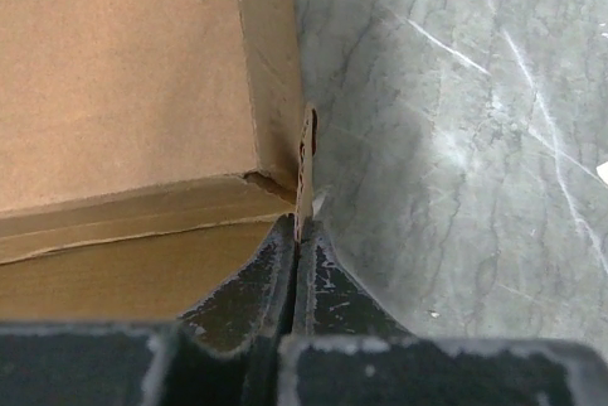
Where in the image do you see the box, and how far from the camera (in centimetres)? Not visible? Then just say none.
[22, 49], 13 centimeters

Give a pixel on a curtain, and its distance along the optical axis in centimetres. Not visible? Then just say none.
none

